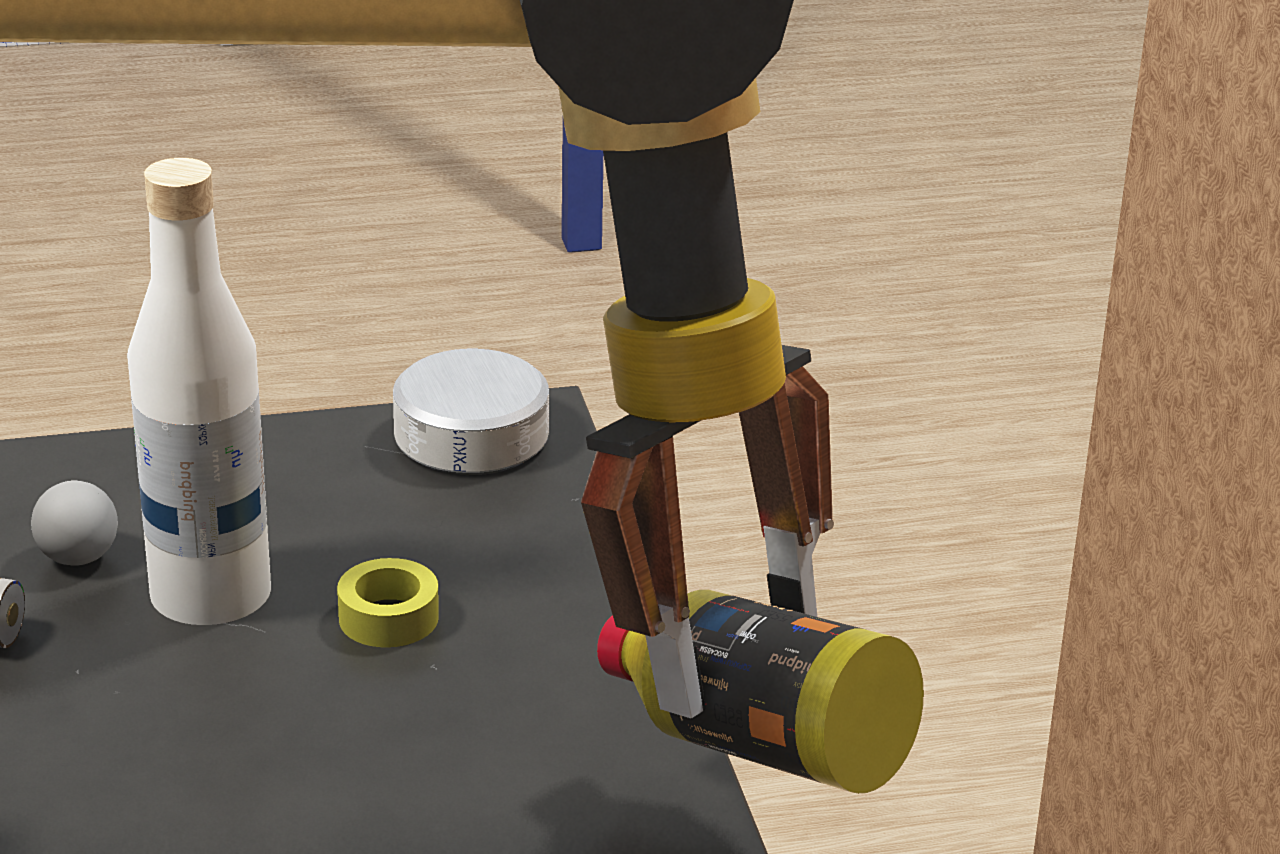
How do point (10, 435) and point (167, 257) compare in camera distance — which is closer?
point (167, 257)

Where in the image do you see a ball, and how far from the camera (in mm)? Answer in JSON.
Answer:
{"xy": [74, 523], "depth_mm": 1257}

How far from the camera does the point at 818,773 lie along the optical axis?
1.026 metres

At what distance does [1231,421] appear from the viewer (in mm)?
1365

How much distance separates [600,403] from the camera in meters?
2.945

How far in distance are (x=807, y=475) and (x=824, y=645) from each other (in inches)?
3.59

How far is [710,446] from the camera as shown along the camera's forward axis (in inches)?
112.96

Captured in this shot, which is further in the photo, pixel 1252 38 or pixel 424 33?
pixel 1252 38

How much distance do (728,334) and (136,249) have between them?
2363 mm

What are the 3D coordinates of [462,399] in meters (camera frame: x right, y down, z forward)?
(-0.096, -0.015, 1.365)

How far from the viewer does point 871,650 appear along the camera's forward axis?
1026 mm

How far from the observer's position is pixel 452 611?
1257 millimetres

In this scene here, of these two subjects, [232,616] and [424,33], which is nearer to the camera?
[424,33]

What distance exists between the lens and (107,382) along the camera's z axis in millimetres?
2959

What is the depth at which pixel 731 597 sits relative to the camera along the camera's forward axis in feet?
3.560

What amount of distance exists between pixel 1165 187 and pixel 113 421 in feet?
5.647

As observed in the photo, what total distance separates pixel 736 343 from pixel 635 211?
65 millimetres

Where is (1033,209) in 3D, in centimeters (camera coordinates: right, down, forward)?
(53.0, -29.3, 340.9)
